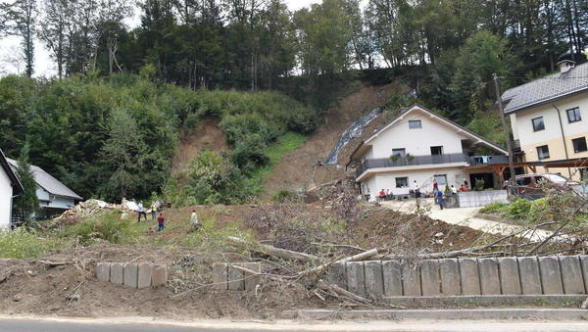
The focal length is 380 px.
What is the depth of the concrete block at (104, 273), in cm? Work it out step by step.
Opposite edges: (103, 262), (103, 281)
Real size ≈ 36.8 cm
Apparent size = 281 − 262 = 19 px
Distance from the camera = focal length × real size ÷ apparent size = 380 × 36.8 ÷ 19 = 736.0 cm
